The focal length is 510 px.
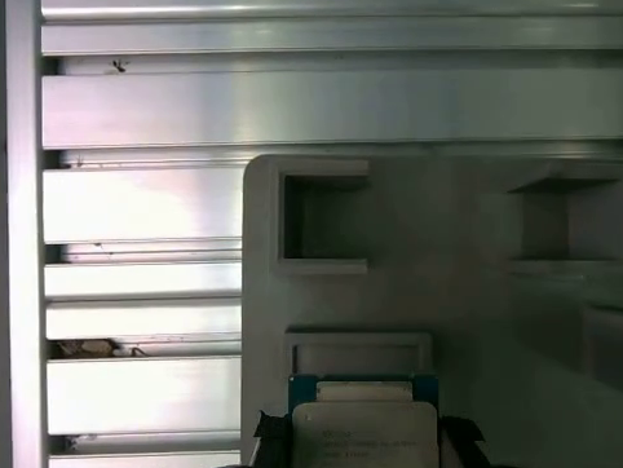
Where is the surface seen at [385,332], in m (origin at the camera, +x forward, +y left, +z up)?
(0.201, -0.030, -0.039)

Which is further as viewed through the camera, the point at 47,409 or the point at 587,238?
the point at 47,409

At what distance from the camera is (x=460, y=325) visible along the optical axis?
0.680ft

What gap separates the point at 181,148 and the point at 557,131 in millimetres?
161

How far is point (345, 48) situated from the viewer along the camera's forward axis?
0.719ft

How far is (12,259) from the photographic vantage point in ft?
0.716

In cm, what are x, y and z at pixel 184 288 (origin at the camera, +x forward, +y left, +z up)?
(21.7, 5.3, -2.3)

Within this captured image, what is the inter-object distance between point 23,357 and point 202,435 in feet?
0.266

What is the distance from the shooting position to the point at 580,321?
8.13 inches

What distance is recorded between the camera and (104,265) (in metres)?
0.218

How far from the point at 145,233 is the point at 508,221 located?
0.495 ft

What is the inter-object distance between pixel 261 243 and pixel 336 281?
3.4 centimetres

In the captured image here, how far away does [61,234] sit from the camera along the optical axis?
0.715 feet

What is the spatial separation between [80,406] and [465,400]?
160 millimetres

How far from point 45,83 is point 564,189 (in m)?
0.217

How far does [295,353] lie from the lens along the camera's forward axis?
0.649 ft

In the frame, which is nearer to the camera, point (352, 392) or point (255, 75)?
point (352, 392)

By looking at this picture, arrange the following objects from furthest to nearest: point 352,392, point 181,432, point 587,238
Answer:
point 181,432
point 587,238
point 352,392

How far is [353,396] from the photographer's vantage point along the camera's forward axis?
151mm

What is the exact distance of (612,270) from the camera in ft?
0.555

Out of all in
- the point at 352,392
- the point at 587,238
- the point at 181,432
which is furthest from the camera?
the point at 181,432

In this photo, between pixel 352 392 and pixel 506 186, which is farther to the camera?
pixel 506 186

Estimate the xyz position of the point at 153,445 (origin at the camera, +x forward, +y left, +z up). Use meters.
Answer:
(0.216, 0.067, -0.089)
